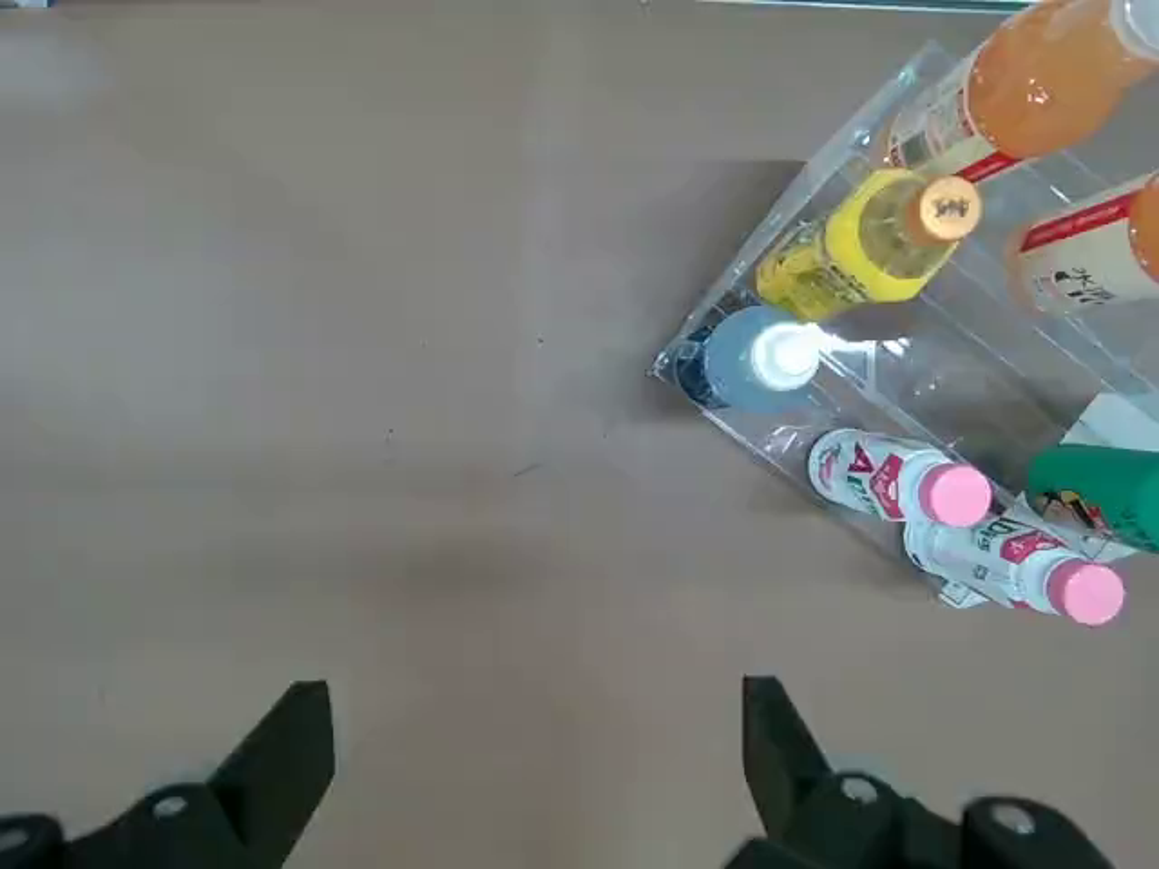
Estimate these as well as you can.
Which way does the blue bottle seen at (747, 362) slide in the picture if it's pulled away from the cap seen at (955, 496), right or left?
left

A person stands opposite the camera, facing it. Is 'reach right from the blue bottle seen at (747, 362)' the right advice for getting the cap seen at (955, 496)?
no

